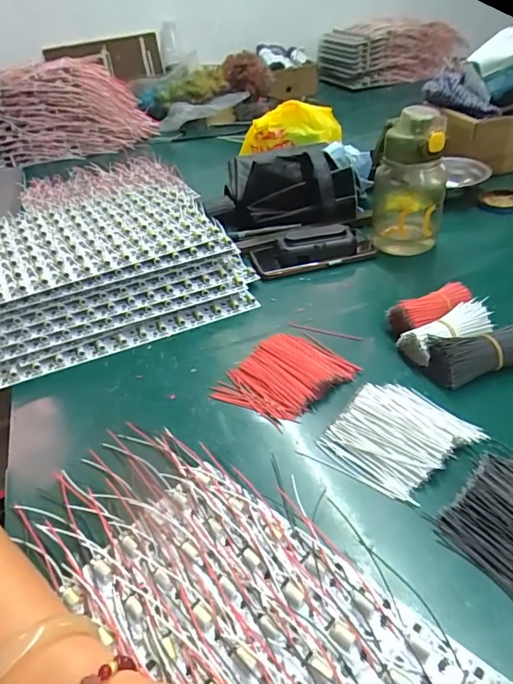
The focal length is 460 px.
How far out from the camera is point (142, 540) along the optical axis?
318mm

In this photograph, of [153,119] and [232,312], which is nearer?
[232,312]

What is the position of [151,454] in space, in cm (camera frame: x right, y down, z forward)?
(-8.8, 9.3, 38.4)

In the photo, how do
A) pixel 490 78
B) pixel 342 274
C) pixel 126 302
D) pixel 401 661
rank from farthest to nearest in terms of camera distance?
1. pixel 490 78
2. pixel 342 274
3. pixel 126 302
4. pixel 401 661

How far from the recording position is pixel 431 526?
1.044 feet

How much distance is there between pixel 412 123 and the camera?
0.544 metres

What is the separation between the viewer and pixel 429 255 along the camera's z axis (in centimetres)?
60.3

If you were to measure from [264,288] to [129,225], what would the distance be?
0.641 feet

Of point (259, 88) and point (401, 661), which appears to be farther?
point (259, 88)

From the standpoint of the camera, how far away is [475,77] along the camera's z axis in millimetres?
748

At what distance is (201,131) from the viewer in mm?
1106

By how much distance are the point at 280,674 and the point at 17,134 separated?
1158mm

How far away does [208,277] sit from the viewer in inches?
21.54

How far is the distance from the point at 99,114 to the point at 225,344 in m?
0.840

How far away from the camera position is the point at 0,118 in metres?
1.013

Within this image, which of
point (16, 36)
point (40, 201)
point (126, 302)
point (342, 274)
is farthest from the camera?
point (16, 36)

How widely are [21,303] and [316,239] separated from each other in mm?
355

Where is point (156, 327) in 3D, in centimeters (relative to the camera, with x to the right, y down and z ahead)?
(-11.4, -1.6, 52.2)

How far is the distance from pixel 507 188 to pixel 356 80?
0.734 metres

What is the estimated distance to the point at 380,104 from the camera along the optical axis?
44.07 inches

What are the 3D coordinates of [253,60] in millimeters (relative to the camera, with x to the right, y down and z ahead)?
(-8, -645, 1055)

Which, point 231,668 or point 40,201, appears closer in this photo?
point 231,668

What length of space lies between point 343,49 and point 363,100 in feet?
0.470
